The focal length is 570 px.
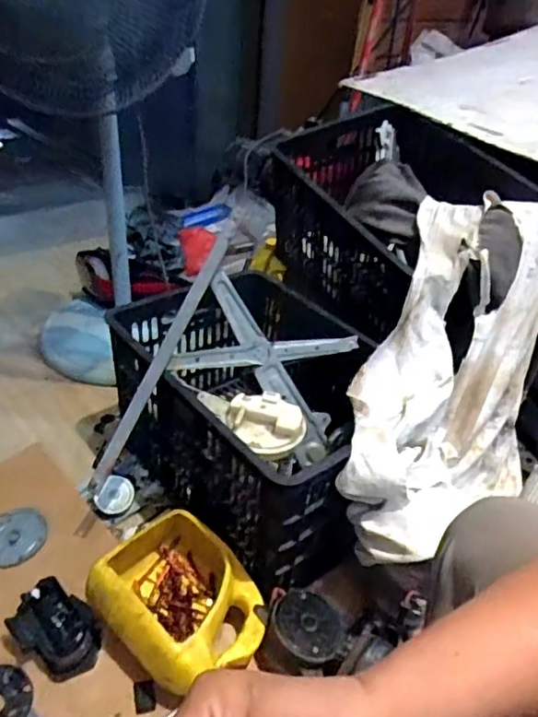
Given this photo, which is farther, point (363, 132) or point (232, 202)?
point (232, 202)

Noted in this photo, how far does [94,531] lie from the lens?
94.3 centimetres

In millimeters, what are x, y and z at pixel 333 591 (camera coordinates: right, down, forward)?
(103, 367, 898)

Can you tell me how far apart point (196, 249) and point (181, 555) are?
871 millimetres

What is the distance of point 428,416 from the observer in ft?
2.757

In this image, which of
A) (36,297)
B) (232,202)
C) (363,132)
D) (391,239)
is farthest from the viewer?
(232,202)

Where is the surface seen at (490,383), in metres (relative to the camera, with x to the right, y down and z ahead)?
(0.365, 0.042, 0.937)

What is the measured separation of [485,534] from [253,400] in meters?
0.460

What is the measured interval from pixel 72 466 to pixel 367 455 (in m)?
0.628

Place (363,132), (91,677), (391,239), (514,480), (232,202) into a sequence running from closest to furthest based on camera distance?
(91,677), (391,239), (514,480), (363,132), (232,202)

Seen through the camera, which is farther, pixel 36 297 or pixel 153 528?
pixel 36 297

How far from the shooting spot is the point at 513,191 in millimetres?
1094

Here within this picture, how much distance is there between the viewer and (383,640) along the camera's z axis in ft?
2.513

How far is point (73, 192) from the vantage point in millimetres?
2666

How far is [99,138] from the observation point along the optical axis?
114.5 cm

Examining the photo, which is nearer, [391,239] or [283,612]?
[283,612]

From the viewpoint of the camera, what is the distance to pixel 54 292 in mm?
1558

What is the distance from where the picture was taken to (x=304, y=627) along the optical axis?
29.98 inches

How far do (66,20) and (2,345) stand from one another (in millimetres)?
779

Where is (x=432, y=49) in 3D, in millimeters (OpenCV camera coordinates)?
(509, -961, 1768)

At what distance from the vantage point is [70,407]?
3.962 feet

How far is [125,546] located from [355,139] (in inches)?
39.74

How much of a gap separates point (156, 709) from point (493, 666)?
0.593 meters
